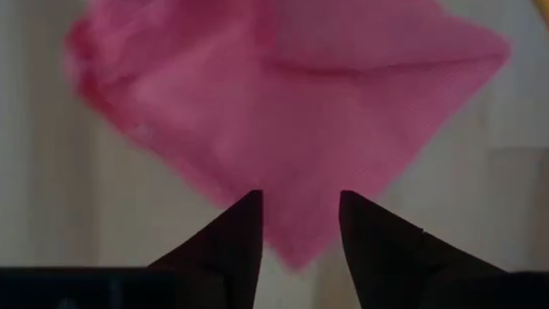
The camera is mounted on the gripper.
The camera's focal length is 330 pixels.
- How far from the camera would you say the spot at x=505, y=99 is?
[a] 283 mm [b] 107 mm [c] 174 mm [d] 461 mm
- [c] 174 mm
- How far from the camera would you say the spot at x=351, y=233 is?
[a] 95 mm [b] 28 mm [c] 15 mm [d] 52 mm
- [a] 95 mm
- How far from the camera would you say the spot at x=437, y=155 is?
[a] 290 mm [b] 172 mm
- [b] 172 mm
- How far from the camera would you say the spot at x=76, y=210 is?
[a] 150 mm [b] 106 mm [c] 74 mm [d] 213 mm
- [a] 150 mm
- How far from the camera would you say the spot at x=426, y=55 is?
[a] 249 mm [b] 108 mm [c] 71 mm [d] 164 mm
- [d] 164 mm
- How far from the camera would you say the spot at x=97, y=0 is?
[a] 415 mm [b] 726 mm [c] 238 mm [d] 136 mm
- [d] 136 mm
